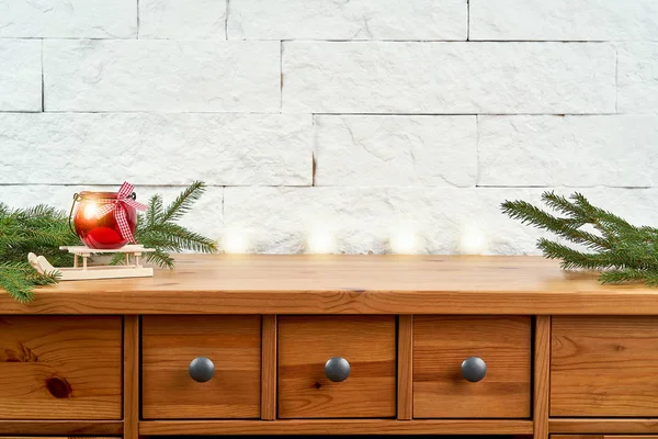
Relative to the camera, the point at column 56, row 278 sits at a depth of 111.1 cm.
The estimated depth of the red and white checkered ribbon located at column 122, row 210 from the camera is 117.7 cm.
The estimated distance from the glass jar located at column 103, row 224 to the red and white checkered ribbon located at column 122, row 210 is 3.2 cm.
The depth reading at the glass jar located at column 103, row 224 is 116.2 cm.
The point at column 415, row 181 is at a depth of 153.8 cm.
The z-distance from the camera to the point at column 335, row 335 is 110.9 cm.
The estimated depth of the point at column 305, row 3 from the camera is 152.1 cm.
